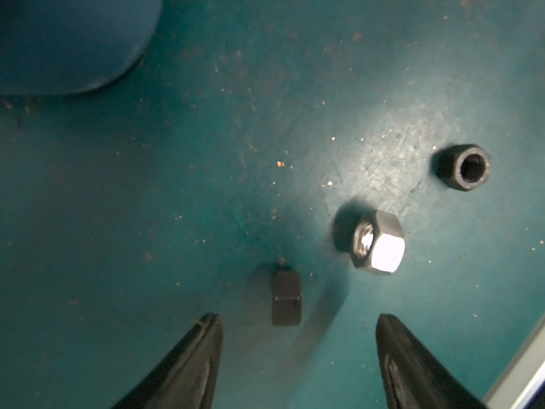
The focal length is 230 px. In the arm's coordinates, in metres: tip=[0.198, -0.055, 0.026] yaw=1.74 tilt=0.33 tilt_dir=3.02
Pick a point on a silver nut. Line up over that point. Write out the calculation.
Silver nut: at (377, 242)
Going straight down, the gripper lands at: (299, 324)
Gap right in the picture ~ 0.029 m
Gap up in the picture ~ 0.035 m
Picture right, in the arm's axes = (cos(yaw), sin(yaw)) = (cos(1.74), sin(1.74)) = (-0.168, 0.986)
Picture up, in the arm's axes = (-sin(yaw), cos(yaw)) = (-0.986, -0.168)
Move = gap right * picture right + gap up * picture up = 0.029 * (-0.168, 0.986) + 0.035 * (-0.986, -0.168) = (-0.039, 0.023) m
Goal = tip + move = (0.198, -0.055) + (-0.039, 0.023) = (0.159, -0.032) m
Distance to move = sqrt((-0.039)**2 + 0.023**2) = 0.045 m
Lined up already (within 0.02 m)? 0.045 >= 0.02, so no
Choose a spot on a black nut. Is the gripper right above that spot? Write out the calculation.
Black nut: at (286, 299)
Going straight down, the gripper lands at: (299, 324)
Gap right in the picture ~ -0.005 m
Gap up in the picture ~ 0.012 m
Picture right, in the arm's axes = (cos(yaw), sin(yaw)) = (cos(1.74), sin(1.74)) = (-0.168, 0.986)
Picture up, in the arm's axes = (-sin(yaw), cos(yaw)) = (-0.986, -0.168)
Move = gap right * picture right + gap up * picture up = -0.005 * (-0.168, 0.986) + 0.012 * (-0.986, -0.168) = (-0.011, -0.007) m
Goal = tip + move = (0.198, -0.055) + (-0.011, -0.007) = (0.187, -0.062) m
Distance to move = sqrt((-0.011)**2 + (-0.007)**2) = 0.013 m
Lined up (within 0.02 m)? 0.013 < 0.02, so yes
